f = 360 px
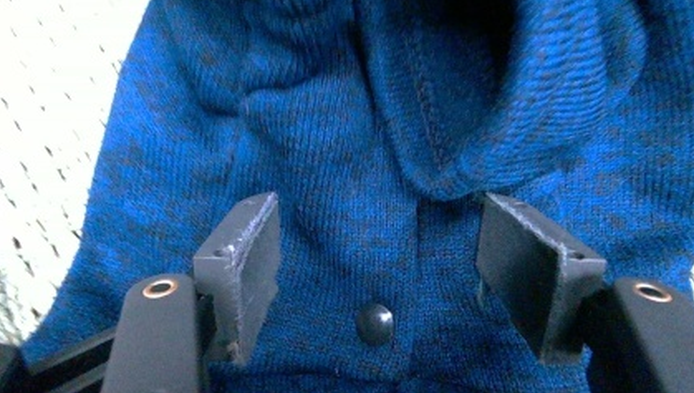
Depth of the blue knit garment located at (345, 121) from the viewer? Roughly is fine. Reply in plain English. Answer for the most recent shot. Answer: About 12 centimeters from the camera.
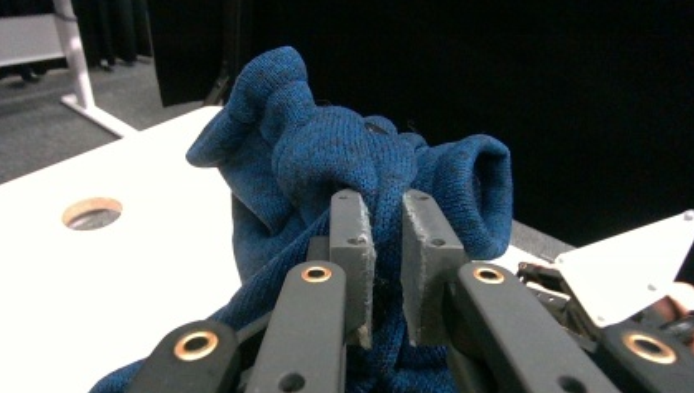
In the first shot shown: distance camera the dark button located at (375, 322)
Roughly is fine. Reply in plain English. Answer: 12 centimeters or so.
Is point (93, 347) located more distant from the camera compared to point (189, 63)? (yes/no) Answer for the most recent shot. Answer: No
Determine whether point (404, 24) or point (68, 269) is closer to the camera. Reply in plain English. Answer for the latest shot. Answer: I'd say point (68, 269).
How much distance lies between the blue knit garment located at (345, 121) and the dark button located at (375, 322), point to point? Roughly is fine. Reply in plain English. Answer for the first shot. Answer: It comes to 7 centimeters.
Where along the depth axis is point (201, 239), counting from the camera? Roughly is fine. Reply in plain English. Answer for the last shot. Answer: Depth: 33 centimeters.
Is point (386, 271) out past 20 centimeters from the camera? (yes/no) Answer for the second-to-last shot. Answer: No
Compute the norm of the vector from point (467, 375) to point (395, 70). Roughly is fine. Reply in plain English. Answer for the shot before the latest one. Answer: 10 centimeters or so.
